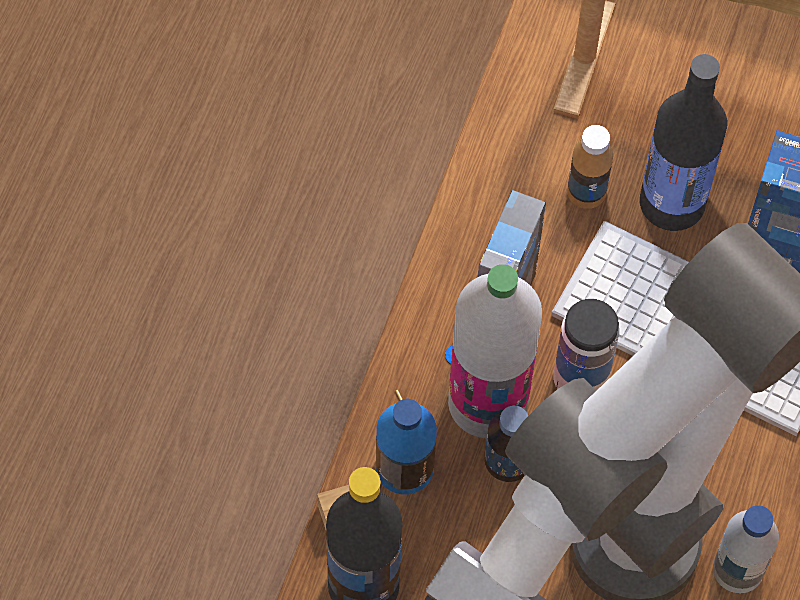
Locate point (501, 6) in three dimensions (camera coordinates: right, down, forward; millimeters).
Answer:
(156, -452, 3927)

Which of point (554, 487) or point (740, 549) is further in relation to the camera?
point (740, 549)

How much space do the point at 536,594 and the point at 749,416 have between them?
0.440 meters

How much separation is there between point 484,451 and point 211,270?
3.411 feet

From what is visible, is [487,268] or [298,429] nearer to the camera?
[487,268]

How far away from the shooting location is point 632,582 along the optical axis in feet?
8.784

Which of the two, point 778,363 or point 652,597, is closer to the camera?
point 778,363

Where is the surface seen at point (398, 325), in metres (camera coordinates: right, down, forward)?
(-0.002, 0.028, 2.839)

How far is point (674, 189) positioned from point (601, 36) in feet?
0.885

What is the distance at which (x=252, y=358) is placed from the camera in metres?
3.667

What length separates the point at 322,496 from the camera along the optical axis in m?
2.712

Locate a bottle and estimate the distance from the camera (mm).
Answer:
(590, 168), 2822 mm

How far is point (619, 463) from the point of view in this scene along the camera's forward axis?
7.816ft

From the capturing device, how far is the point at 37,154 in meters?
3.804

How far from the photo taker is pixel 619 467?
7.810ft

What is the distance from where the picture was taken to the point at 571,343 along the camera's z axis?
8.815 feet

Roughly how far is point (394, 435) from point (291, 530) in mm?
939

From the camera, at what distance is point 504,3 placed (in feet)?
12.891
